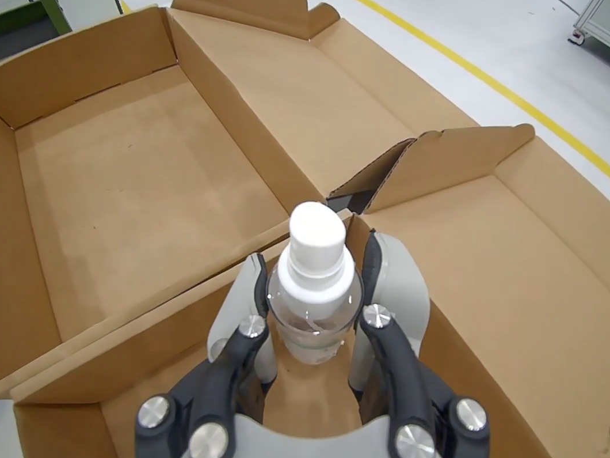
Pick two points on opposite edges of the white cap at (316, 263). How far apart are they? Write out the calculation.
Physical size ≈ 3.8 cm
Edge pixels: (303, 317), (331, 210)
Size in the image = √((331 − 303)² + (317 − 210)²) = 111 px
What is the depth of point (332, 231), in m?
0.083
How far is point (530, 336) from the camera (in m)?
0.164
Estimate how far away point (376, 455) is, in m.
0.056
